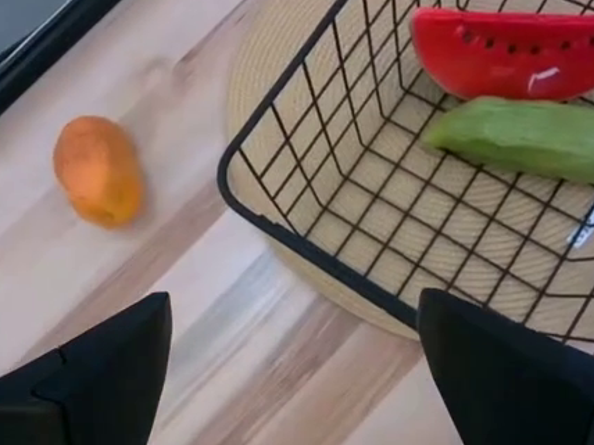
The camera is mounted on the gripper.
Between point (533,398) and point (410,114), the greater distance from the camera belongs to point (410,114).
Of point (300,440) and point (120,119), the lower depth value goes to point (300,440).
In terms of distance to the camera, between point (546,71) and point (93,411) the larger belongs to point (546,71).
